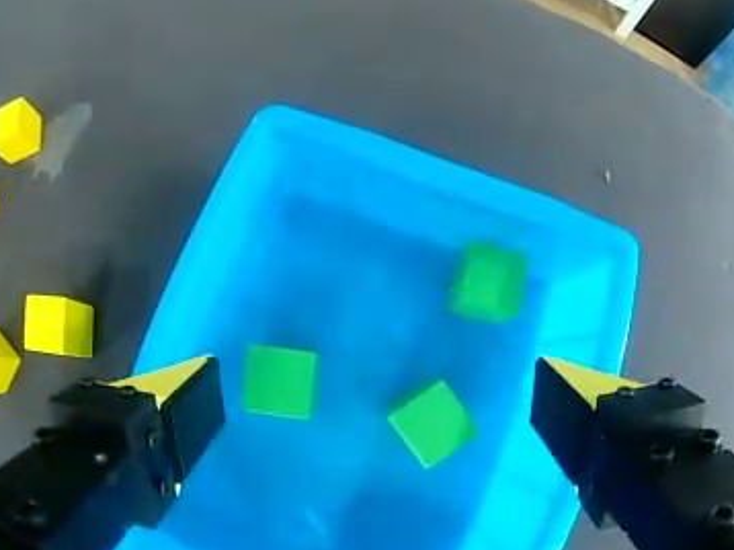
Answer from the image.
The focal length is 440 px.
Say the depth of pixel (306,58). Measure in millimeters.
249 mm.
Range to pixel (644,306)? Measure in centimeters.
22.1 cm.
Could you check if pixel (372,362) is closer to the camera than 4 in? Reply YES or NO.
NO.
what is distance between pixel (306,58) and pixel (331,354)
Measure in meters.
0.180 m.
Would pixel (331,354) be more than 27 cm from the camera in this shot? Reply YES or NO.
NO.
